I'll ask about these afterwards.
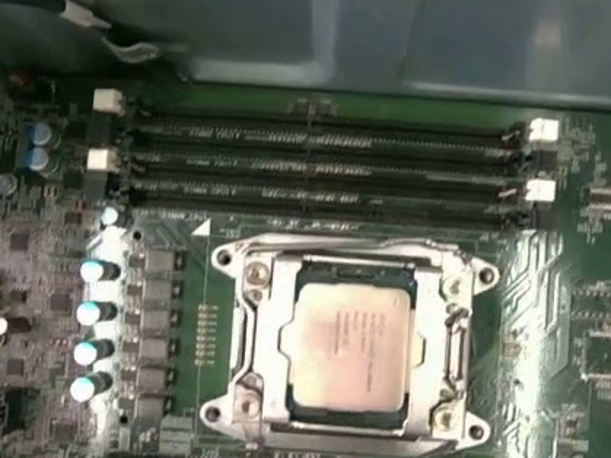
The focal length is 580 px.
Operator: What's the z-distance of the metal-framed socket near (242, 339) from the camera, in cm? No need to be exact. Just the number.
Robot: 20
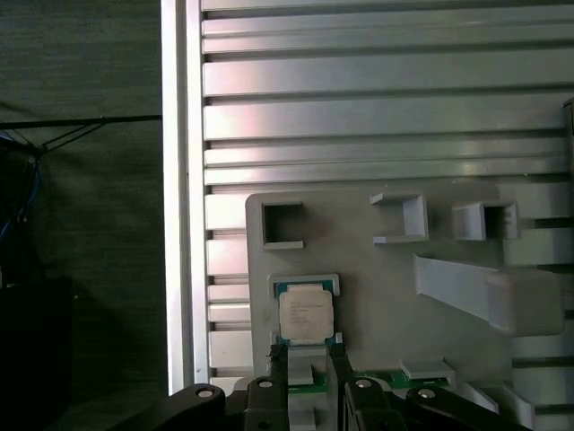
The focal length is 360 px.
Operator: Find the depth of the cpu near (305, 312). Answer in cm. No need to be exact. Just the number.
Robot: 29
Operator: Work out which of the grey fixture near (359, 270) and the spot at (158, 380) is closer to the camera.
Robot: grey fixture near (359, 270)
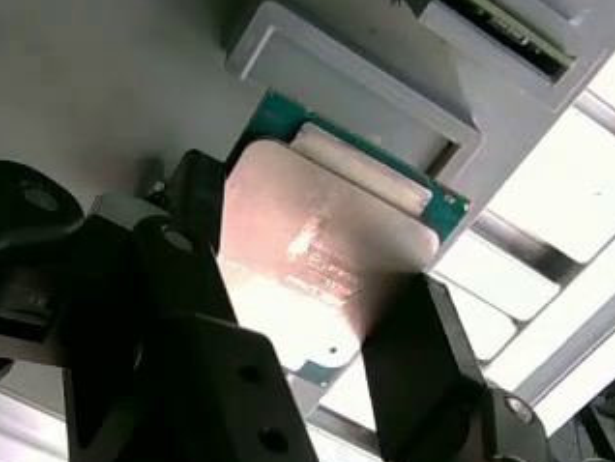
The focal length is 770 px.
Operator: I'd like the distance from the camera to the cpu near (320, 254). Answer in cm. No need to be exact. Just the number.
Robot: 15
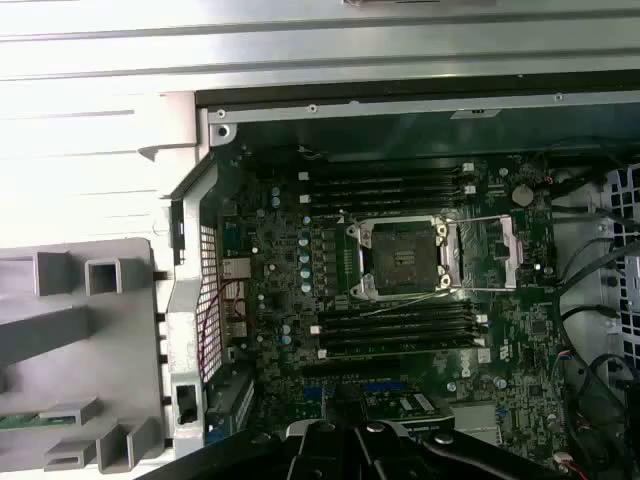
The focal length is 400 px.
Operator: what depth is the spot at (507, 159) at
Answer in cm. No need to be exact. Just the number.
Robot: 37
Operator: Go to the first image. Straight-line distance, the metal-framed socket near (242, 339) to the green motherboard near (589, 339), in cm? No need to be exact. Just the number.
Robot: 12
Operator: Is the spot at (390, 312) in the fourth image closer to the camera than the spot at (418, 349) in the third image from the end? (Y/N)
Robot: N
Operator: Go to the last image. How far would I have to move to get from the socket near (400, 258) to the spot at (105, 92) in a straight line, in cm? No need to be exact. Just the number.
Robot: 33
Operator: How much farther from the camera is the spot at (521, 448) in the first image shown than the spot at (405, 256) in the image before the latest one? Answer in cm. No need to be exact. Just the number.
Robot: 5
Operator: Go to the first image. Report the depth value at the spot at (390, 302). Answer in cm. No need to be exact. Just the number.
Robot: 20
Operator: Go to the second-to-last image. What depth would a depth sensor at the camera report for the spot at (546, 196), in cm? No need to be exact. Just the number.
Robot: 20
